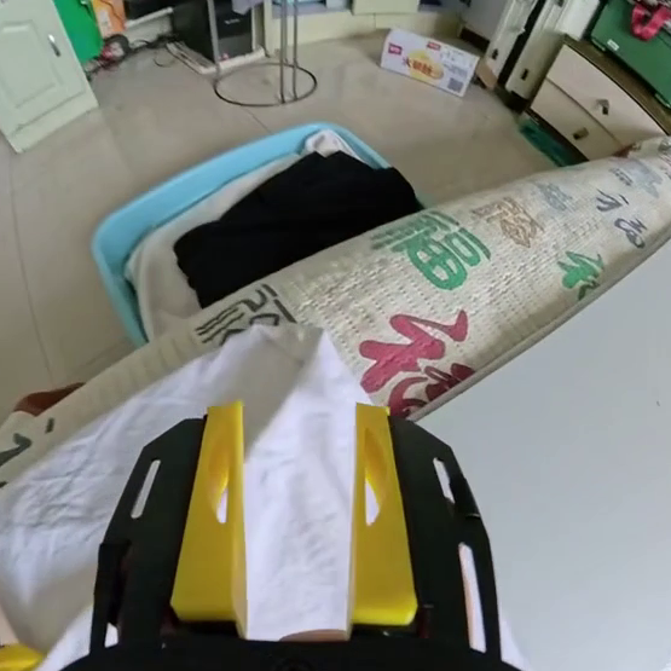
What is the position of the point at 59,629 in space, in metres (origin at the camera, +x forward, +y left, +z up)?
(0.123, 0.192, -0.195)

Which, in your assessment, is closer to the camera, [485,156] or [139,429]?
[139,429]

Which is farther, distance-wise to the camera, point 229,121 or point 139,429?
point 229,121

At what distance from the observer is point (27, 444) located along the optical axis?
21.2 cm

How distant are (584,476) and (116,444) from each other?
1.308 ft

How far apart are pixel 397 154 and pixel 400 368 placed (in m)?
1.16

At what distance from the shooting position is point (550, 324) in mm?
320

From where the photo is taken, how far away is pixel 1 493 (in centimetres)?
16.9

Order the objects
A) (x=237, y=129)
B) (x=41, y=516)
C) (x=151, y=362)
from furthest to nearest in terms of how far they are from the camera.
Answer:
1. (x=237, y=129)
2. (x=151, y=362)
3. (x=41, y=516)

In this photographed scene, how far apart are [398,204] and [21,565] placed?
72.1 cm

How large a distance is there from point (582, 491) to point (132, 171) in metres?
1.44

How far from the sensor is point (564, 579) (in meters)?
0.21

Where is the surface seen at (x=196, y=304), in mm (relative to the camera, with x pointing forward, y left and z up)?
(553, 234, 60)

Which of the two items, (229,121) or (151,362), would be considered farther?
(229,121)

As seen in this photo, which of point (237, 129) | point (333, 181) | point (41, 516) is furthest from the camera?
point (237, 129)

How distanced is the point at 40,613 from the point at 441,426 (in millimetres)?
342

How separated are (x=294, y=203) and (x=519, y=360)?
477mm

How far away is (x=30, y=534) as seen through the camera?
157 mm

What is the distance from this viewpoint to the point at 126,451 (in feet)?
0.69

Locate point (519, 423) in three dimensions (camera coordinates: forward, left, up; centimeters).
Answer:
(25.6, -15.4, -6.6)

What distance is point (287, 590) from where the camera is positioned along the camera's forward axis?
0.17 meters

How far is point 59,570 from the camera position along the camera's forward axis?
14.8 cm

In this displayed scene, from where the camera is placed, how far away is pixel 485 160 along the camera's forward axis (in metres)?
1.26
